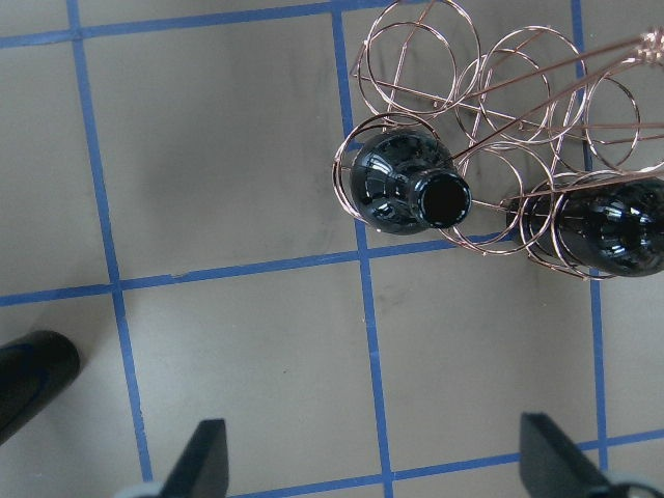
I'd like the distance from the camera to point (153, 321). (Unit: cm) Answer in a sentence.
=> The z-distance from the camera to point (153, 321) is 47.4 centimetres.
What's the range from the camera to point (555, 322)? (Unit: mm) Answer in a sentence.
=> In this image, the depth of point (555, 322) is roughly 500 millimetres.
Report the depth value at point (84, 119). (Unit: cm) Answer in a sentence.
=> Looking through the camera, point (84, 119) is about 44.9 centimetres away.
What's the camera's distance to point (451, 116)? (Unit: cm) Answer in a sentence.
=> Relative to the camera, point (451, 116) sits at a depth of 47.3 centimetres.
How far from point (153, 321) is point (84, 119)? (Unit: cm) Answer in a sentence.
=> A straight line from point (84, 119) to point (153, 321) would be 20.2 centimetres long.
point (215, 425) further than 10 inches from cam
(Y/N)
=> N
